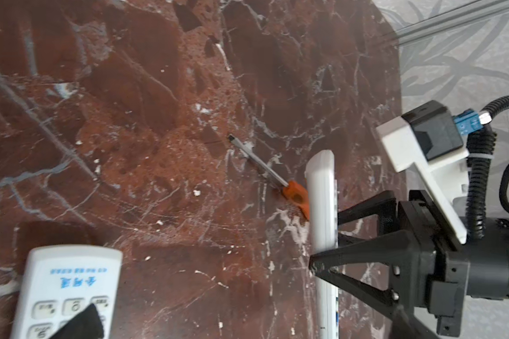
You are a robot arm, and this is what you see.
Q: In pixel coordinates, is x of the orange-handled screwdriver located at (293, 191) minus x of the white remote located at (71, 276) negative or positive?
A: Positive.
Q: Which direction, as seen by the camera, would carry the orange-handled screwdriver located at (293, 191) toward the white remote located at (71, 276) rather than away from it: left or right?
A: Left.
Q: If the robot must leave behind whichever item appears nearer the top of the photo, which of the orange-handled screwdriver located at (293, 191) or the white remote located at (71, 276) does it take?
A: The white remote.
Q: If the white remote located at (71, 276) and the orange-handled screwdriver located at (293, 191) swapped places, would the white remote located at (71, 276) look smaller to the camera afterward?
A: Yes.
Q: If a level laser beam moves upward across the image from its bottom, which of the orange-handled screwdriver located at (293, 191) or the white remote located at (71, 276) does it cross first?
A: The white remote.
